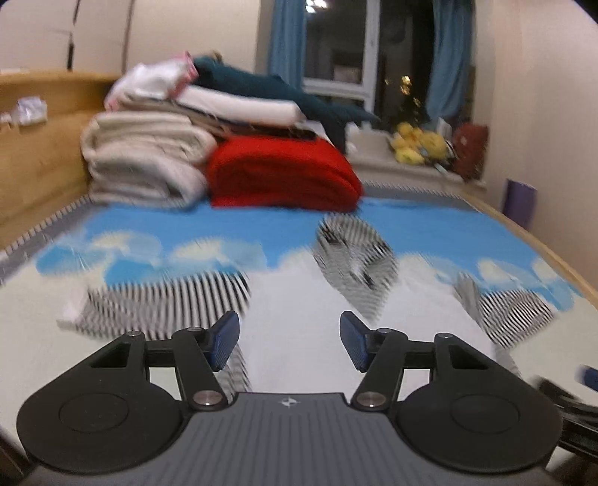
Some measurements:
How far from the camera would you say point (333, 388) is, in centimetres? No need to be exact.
Around 35 cm
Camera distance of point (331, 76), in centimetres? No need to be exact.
Around 190 cm
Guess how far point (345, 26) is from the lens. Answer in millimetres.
Around 1678 mm
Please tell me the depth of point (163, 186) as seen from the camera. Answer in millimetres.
Around 933 mm
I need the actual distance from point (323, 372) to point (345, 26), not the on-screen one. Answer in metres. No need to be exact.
Around 2.42 m
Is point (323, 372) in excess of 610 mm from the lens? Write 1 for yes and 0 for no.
0
